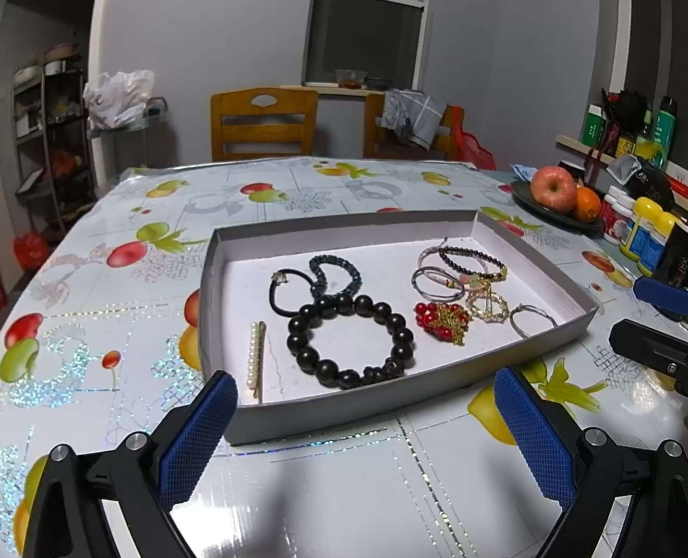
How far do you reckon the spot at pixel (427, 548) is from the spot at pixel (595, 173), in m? 1.155
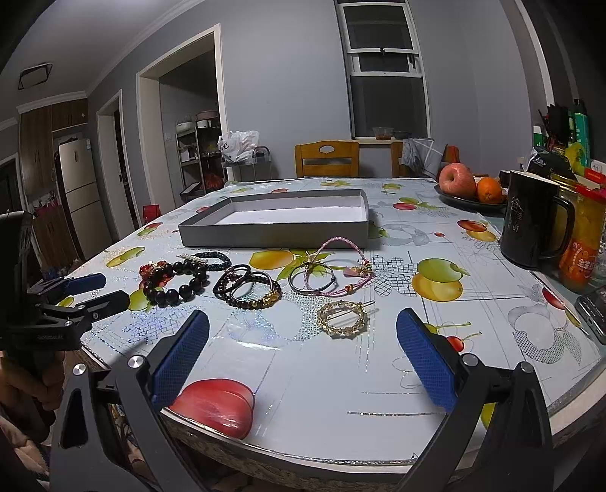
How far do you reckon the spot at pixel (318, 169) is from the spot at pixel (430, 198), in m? 1.001
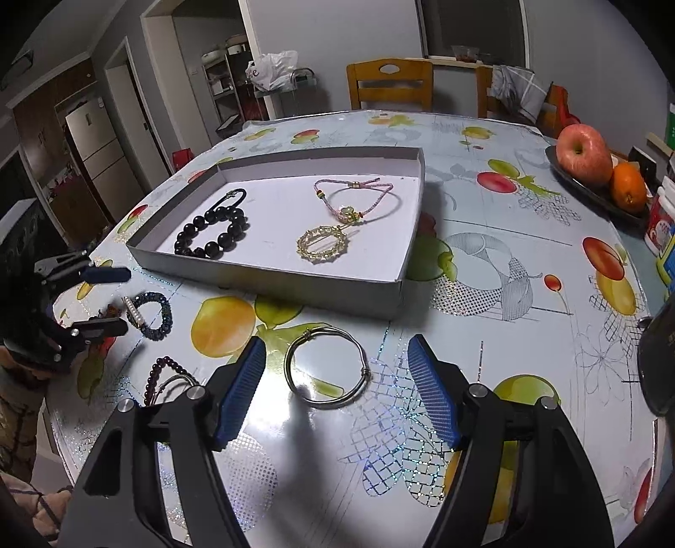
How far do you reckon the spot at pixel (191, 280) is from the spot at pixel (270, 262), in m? 0.082
